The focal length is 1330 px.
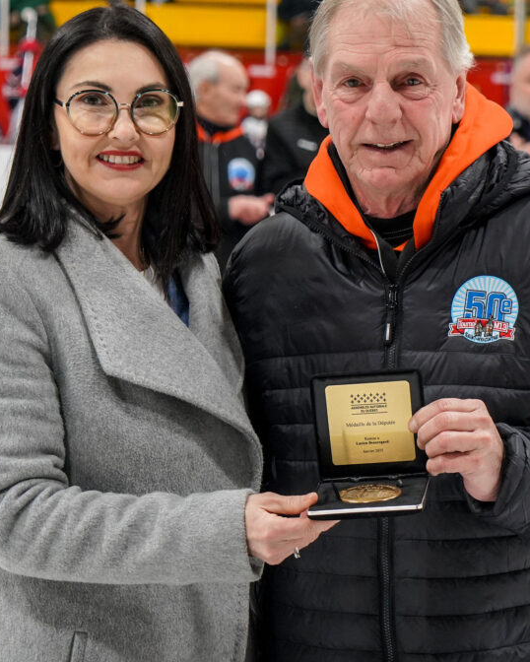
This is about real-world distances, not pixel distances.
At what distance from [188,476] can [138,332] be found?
17 cm

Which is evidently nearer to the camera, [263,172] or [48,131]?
[48,131]

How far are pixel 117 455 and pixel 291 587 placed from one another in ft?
0.99

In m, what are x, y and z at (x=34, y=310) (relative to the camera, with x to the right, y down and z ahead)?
(-0.25, -0.02, 1.43)

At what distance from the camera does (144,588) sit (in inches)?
57.5

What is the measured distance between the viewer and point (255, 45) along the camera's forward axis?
13398 millimetres

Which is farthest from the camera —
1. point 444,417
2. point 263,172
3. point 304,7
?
point 304,7

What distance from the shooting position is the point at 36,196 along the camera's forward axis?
4.98ft

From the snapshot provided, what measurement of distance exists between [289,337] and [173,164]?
26cm

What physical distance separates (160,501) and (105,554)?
78 millimetres

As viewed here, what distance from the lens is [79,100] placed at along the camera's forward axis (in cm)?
152

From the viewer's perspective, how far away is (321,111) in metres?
1.64

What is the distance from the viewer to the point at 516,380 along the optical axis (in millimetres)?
1522

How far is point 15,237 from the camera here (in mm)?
1478

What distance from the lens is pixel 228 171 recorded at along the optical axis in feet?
16.3

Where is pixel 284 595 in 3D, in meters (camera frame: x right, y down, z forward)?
(0.02, 0.32, 1.61)

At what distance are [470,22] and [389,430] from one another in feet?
35.1

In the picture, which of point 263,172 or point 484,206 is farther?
point 263,172

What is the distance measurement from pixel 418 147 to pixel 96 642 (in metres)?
0.67

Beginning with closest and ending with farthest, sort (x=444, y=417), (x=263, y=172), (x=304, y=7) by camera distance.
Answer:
(x=444, y=417) → (x=263, y=172) → (x=304, y=7)

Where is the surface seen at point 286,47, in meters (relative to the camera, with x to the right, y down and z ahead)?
(0.20, -2.66, 12.49)

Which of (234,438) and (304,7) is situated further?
(304,7)

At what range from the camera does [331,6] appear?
1.58m
